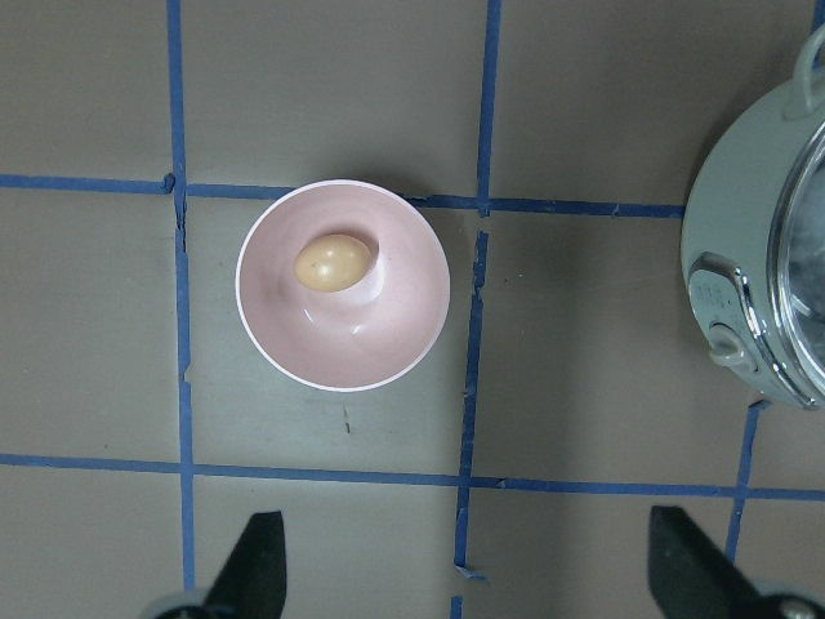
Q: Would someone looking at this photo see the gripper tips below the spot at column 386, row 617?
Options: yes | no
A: no
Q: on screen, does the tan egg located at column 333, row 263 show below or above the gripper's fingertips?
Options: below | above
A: above
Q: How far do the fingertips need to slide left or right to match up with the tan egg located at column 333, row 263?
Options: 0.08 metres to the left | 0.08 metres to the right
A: 0.08 metres to the left
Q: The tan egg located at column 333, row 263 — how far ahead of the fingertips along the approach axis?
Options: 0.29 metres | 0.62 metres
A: 0.29 metres
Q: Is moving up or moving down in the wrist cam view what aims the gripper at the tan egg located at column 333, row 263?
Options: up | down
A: up
